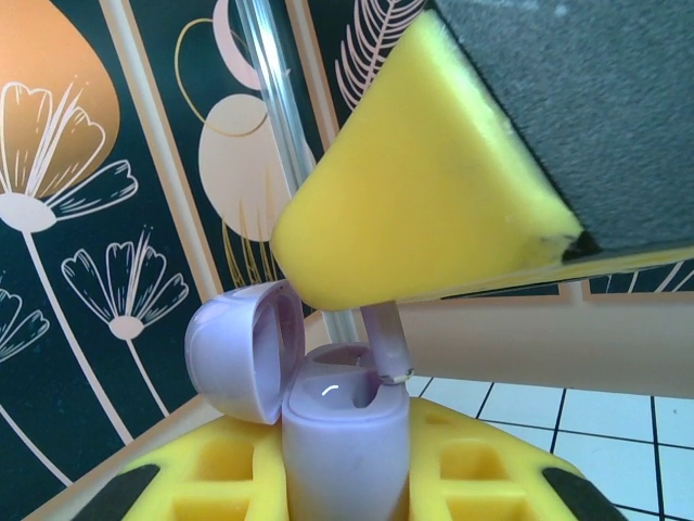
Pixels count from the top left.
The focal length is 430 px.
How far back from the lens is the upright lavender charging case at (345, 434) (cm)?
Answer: 5.9 cm
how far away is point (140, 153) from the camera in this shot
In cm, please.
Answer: 57.0 cm
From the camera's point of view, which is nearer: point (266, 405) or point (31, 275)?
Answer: point (266, 405)
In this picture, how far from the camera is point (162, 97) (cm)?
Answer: 60.2 cm
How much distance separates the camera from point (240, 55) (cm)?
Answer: 72.9 cm
